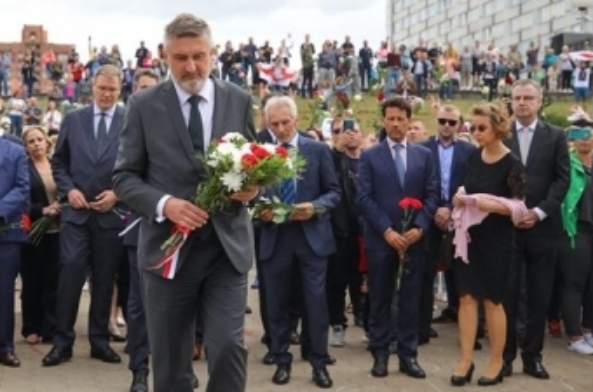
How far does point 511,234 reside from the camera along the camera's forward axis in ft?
24.7

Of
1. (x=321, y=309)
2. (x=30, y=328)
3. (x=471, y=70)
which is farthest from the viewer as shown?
(x=471, y=70)

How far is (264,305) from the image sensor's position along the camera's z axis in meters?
8.36

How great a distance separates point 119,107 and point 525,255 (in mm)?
3620

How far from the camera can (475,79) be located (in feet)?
121

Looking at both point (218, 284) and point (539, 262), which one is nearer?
point (218, 284)

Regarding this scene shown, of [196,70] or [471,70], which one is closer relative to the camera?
[196,70]

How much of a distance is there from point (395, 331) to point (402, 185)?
1.58 m

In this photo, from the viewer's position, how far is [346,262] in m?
9.55

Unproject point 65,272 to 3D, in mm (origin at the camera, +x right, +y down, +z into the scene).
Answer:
(-1960, 654, 7816)

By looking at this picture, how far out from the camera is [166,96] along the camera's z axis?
189 inches

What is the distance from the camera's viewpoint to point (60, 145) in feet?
26.1

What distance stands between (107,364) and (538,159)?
3.96 metres

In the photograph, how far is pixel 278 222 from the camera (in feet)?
23.4

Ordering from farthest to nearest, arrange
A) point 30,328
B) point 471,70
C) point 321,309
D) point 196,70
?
point 471,70 → point 30,328 → point 321,309 → point 196,70

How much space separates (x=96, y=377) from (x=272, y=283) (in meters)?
1.60

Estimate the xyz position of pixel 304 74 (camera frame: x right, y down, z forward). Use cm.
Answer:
(27, -440, 3370)

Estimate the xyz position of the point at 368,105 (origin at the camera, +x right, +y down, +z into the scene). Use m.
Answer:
(2.56, -3.24, 33.59)

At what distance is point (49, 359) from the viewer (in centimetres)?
777

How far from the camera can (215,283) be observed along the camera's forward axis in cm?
476

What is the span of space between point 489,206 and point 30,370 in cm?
393

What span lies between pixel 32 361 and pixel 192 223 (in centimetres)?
414

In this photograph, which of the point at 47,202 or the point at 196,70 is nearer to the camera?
the point at 196,70
